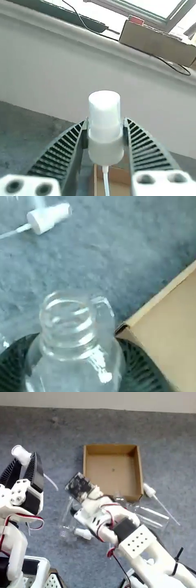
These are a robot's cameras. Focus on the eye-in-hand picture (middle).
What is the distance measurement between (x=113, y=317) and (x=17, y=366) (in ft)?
0.451

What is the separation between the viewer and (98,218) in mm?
265

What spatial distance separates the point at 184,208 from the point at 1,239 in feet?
0.668

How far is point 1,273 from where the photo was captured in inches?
8.79

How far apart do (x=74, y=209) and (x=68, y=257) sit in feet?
0.191

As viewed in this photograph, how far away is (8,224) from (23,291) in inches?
2.86

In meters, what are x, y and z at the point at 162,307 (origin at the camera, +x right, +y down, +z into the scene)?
(0.061, 0.013, 0.241)

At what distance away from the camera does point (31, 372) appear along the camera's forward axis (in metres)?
0.101

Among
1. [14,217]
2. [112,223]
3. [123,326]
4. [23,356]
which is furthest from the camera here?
[112,223]

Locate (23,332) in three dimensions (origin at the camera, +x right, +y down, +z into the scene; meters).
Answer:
(-0.063, 0.033, 0.209)

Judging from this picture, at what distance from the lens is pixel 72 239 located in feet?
0.820

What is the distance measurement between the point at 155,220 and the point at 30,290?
0.156 m

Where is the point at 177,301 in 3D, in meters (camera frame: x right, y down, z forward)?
(0.077, 0.008, 0.246)

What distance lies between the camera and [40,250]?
0.783ft

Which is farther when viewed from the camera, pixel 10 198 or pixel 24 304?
pixel 10 198

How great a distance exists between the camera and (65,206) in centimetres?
24.5

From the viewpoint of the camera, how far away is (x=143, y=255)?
25.9cm

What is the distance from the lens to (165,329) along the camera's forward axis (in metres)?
0.234

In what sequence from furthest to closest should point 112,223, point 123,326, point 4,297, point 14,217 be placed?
point 112,223, point 14,217, point 4,297, point 123,326

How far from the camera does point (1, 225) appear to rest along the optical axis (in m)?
0.240

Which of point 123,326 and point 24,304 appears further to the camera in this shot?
point 24,304

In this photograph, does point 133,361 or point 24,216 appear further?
point 24,216

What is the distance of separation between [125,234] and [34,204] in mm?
99
